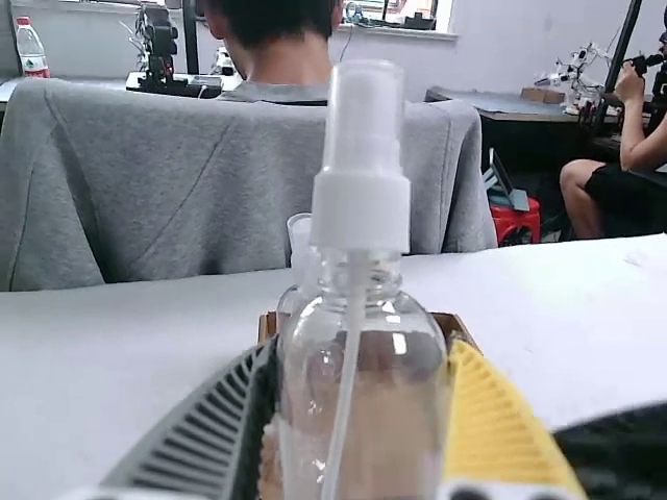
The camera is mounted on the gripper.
Along the viewing direction, how far away is the point at (71, 61) in cm? Format: JSON
=> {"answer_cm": 195.8}
Distance of the point at (269, 155) from the lens in cm? Format: JSON
=> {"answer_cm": 46.2}
Camera-wise, the point at (10, 293) or the point at (423, 45), which is closer? Format: JSON
=> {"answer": "point at (10, 293)"}
What's the straight distance from the point at (15, 188) over to the point at (423, 45) in cm? Format: JSON
=> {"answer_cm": 217.5}
